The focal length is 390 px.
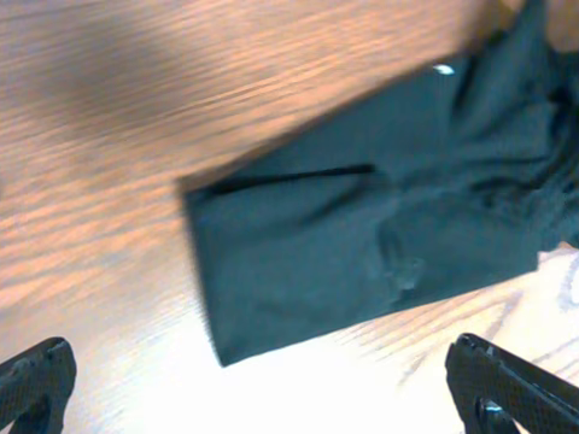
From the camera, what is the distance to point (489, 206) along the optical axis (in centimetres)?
36.6

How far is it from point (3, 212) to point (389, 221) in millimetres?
300

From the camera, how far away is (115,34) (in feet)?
0.966

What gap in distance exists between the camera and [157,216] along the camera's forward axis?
29.1cm

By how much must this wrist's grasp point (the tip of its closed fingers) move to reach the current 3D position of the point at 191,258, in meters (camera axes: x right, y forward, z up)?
(-0.068, 0.201, 0.002)

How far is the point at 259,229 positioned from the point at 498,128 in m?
0.251

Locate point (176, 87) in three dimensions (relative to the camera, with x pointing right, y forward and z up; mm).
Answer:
(-90, 304, 103)

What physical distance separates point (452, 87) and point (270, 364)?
30.0cm

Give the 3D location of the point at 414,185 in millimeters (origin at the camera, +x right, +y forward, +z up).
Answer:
(110, 356, 28)

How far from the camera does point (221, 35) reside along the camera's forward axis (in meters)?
0.319

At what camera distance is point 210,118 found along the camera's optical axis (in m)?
0.310

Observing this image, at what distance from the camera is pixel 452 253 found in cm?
35.5

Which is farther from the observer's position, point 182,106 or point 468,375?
point 182,106

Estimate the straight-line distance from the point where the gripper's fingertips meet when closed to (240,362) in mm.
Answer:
221

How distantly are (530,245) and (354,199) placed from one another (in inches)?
6.77

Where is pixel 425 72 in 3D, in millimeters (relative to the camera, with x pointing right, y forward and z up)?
(125, 370, 133)

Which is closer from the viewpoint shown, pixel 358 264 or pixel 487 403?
pixel 487 403

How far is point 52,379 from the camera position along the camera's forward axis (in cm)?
8.3

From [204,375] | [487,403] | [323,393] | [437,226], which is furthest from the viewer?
[437,226]

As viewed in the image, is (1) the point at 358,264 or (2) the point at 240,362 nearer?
(2) the point at 240,362

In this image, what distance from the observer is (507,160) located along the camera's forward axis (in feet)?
1.247

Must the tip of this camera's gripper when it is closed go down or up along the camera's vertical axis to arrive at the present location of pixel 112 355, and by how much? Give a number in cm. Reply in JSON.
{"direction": "down", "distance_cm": 6.6}

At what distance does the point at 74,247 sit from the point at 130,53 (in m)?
0.155

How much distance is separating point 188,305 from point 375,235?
0.165 m

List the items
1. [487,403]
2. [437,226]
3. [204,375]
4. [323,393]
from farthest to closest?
[437,226] > [323,393] > [204,375] > [487,403]

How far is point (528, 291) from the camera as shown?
0.380 meters

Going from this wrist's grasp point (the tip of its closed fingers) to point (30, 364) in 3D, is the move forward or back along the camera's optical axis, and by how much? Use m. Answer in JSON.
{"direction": "back", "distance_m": 0.020}
